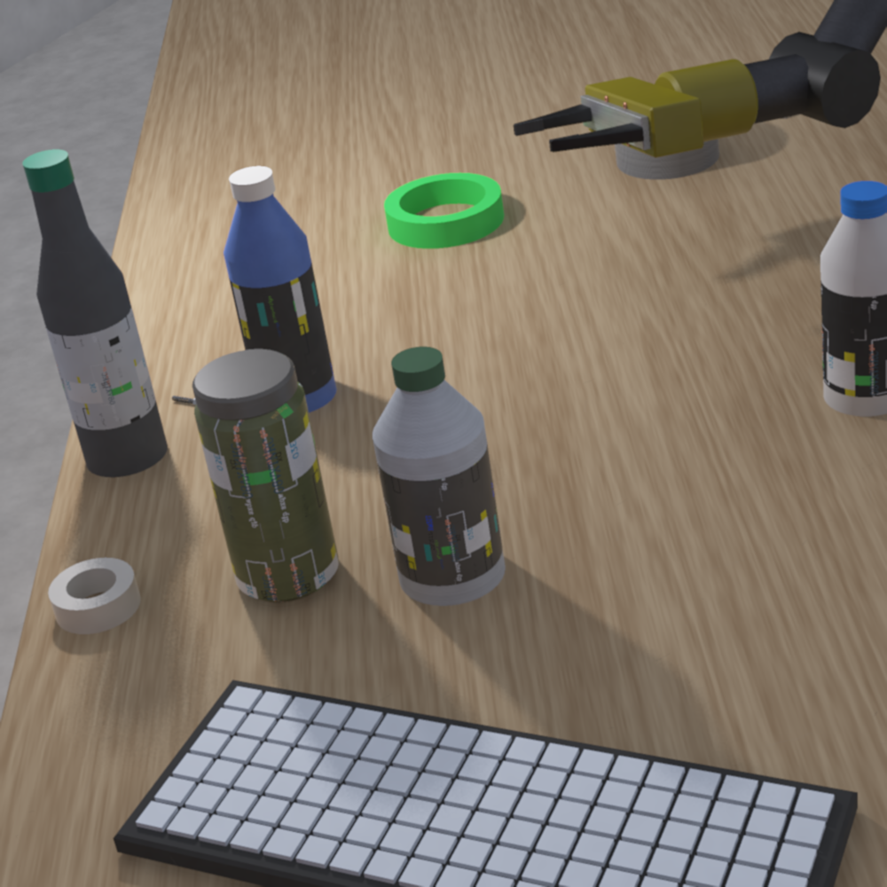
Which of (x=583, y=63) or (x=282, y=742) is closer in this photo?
(x=282, y=742)

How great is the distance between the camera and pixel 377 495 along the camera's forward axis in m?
1.17

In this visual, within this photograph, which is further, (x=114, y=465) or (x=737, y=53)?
(x=737, y=53)

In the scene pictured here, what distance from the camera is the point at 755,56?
1.76 meters

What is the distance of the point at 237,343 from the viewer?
4.530 feet

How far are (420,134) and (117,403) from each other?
23.82 inches

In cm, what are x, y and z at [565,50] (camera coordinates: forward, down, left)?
(184.8, -41.8, -13.0)

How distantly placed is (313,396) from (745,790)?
0.52 m

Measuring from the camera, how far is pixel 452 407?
100.4 cm

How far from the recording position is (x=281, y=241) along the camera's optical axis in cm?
120.9

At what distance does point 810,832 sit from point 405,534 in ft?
1.02

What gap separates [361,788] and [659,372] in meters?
0.46

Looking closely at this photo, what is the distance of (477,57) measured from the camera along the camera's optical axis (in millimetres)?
1866

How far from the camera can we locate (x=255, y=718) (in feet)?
3.16

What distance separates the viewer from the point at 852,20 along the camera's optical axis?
1.34m

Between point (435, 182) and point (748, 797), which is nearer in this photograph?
point (748, 797)

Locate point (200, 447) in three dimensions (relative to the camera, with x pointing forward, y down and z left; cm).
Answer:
(125.2, 0.3, 17.5)
